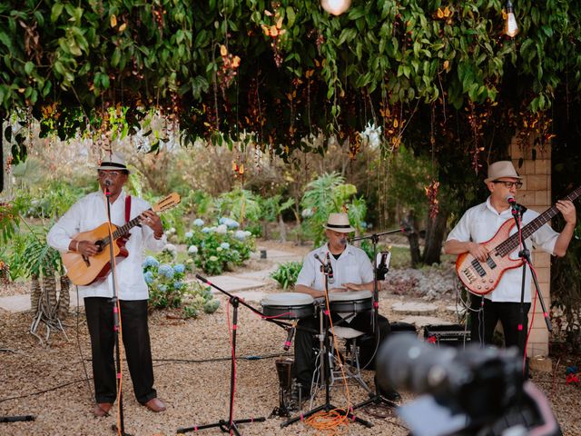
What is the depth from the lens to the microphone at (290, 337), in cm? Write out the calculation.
Opposite edges: (292, 320), (285, 351)
Physical size parallel to the image plane ≈ 19.9 cm
Size in the image = √((292 − 285)² + (351 − 320)²) = 32 px
Focal length ≈ 590 px
Depth = focal length × physical size ÷ size in the image = 590 × 19.9 ÷ 32 = 366.9 cm
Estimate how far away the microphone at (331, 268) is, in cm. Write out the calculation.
Opposite edges: (330, 252), (331, 284)
Physical size parallel to the image plane ≈ 21.9 cm
Size in the image = √((331 − 330)² + (284 − 252)²) = 32 px
Depth = focal length × physical size ÷ size in the image = 590 × 21.9 ÷ 32 = 403.8 cm
